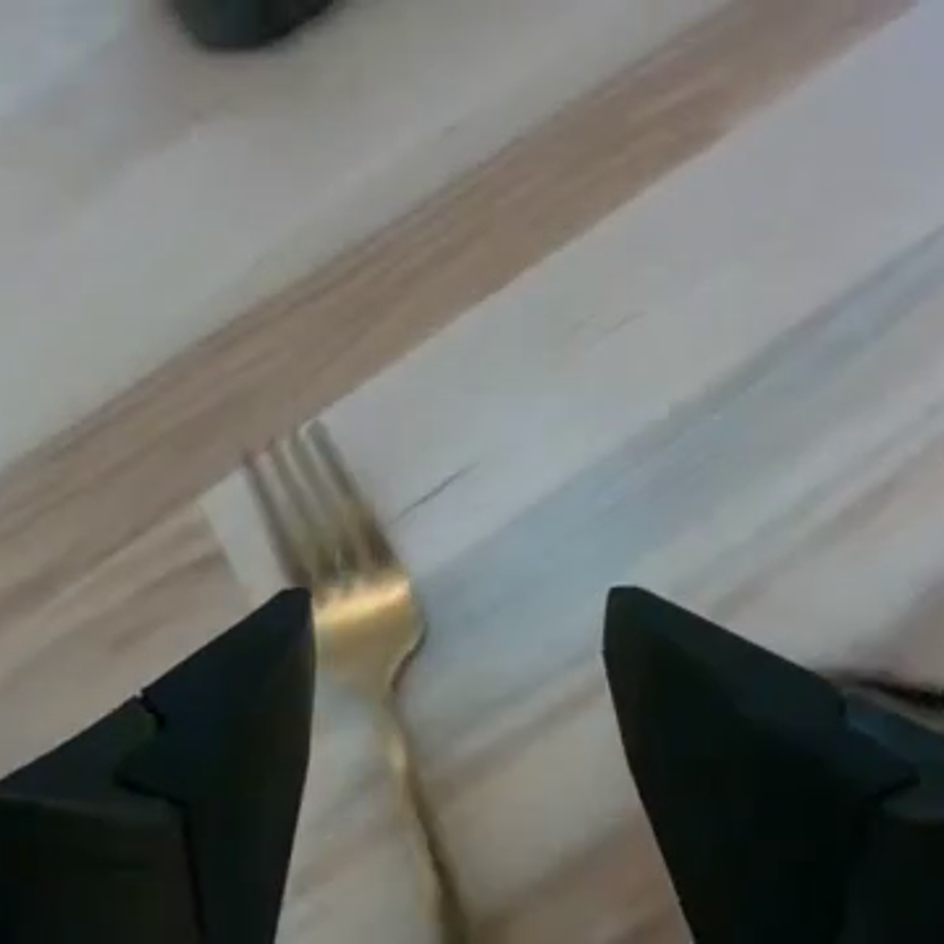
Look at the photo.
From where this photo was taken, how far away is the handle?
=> 0.160 m
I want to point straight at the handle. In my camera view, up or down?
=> down
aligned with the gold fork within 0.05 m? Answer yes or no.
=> yes
